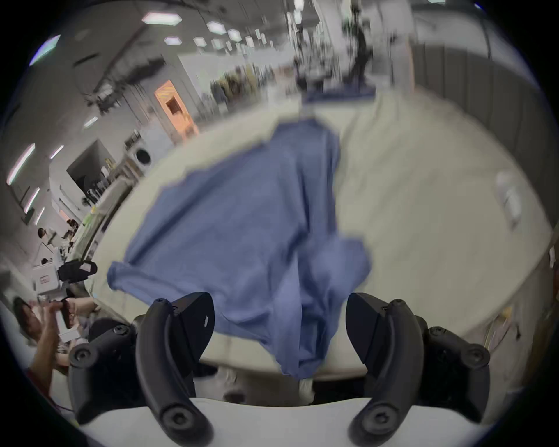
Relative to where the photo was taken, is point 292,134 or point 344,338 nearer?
point 344,338

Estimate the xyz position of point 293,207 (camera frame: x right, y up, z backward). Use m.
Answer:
(0.022, 0.026, -0.263)

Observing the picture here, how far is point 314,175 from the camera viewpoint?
0.29 metres

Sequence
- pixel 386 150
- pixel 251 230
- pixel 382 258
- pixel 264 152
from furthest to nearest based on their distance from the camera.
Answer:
1. pixel 264 152
2. pixel 386 150
3. pixel 251 230
4. pixel 382 258

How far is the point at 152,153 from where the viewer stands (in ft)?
6.76

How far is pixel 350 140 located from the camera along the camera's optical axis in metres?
0.37

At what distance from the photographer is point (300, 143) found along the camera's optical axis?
37.9 centimetres

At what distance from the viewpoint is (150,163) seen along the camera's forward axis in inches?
86.41

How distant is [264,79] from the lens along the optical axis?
474.3cm

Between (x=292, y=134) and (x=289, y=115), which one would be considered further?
(x=289, y=115)

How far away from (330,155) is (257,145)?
0.24 meters

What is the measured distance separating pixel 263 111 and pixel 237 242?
0.90 metres

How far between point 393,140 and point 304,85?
12.555 feet

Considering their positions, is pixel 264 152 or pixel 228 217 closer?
pixel 228 217

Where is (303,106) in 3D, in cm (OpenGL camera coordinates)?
(10.9, 53.5, -62.8)

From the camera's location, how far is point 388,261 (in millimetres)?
182

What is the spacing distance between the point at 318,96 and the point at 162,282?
878mm

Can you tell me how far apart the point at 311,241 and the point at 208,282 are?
0.556 feet

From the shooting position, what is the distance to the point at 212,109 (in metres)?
5.18

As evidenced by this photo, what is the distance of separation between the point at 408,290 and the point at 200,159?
754 millimetres

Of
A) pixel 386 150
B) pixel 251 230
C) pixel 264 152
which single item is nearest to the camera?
pixel 251 230

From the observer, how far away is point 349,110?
508 mm

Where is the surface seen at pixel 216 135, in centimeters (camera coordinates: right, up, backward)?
(-34.5, 48.1, -78.2)
